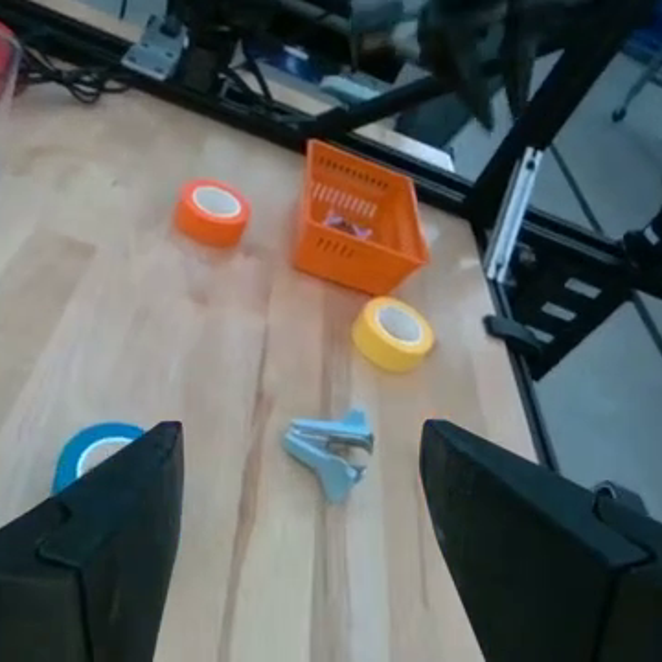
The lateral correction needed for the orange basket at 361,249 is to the right.
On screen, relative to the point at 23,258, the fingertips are lower.
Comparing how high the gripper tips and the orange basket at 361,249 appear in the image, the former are lower.
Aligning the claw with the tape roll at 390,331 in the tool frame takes 10.1 cm right and 9.9 cm down.
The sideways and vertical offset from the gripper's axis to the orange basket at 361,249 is 8.3 cm right and 4.4 cm down.
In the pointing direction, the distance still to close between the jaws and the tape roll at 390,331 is 33.9 cm.
